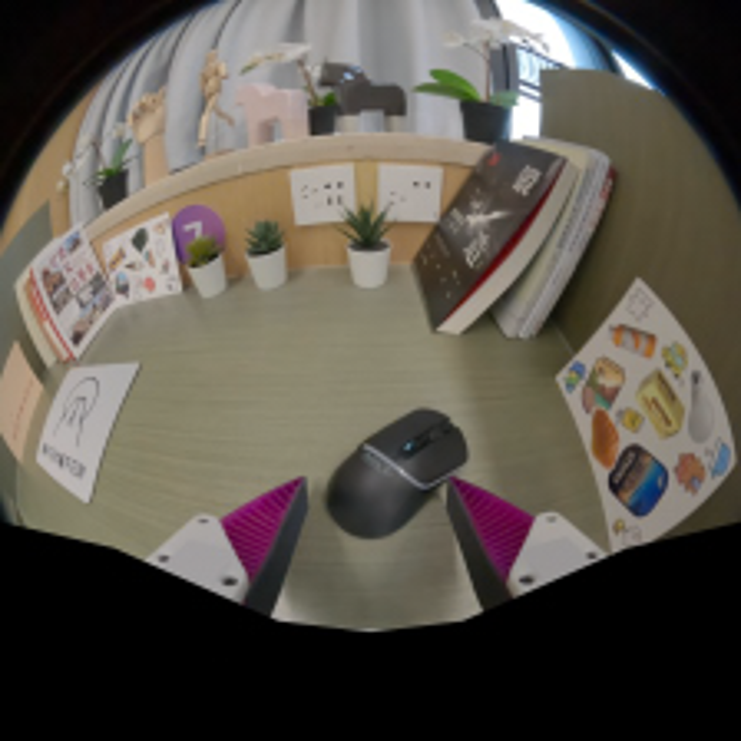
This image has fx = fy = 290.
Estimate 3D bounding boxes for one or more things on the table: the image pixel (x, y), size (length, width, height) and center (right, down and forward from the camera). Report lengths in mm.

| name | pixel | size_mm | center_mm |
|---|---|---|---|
| black computer mouse | [392, 474] | [102, 53, 36] | [19, 70, 187] |

